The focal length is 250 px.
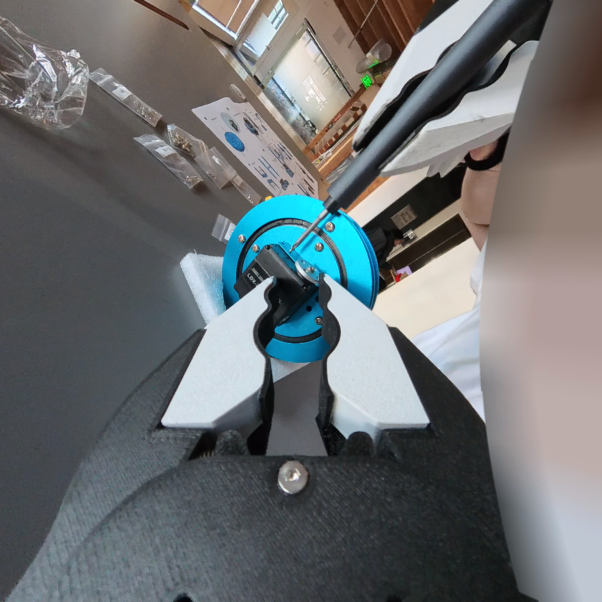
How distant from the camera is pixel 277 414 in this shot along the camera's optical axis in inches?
7.56

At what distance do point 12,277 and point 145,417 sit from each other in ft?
0.383

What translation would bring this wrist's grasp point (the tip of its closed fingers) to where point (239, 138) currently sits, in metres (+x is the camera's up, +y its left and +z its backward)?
(0.279, 0.110, -0.301)

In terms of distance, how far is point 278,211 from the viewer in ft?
0.559

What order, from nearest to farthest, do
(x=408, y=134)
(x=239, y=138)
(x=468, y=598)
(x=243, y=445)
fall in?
1. (x=468, y=598)
2. (x=243, y=445)
3. (x=408, y=134)
4. (x=239, y=138)

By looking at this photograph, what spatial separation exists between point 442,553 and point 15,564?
12.8 centimetres

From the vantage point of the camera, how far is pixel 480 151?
0.594 feet

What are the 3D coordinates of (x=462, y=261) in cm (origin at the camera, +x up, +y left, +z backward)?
(46.1, -185.8, -291.5)

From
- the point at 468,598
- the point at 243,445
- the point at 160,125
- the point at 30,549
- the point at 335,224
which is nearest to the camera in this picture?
the point at 468,598

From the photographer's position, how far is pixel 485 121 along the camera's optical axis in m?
0.113

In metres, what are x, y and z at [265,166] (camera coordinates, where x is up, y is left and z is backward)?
(0.256, 0.067, -0.483)

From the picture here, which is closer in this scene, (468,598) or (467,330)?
(468,598)

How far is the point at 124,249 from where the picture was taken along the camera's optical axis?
17.0 centimetres

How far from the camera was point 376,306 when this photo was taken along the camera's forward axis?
11.513ft

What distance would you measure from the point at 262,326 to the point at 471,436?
0.072 meters

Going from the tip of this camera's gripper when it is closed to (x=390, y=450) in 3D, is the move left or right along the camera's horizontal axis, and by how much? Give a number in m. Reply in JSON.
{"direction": "right", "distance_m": 0.021}

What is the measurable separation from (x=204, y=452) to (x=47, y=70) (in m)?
0.317

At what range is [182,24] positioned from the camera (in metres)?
0.615

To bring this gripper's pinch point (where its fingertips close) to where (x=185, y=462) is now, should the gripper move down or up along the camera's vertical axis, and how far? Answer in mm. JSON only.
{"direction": "down", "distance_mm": 50}

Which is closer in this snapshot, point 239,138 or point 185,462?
point 185,462

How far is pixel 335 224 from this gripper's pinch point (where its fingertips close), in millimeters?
39

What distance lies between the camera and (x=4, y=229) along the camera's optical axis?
12.6 cm

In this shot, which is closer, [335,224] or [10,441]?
[10,441]

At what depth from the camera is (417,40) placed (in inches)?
5.33

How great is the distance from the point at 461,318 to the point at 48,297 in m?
0.392

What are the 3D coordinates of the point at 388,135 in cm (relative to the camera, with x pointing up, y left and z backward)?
(7.9, -4.2, -12.1)

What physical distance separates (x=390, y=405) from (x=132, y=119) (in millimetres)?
345
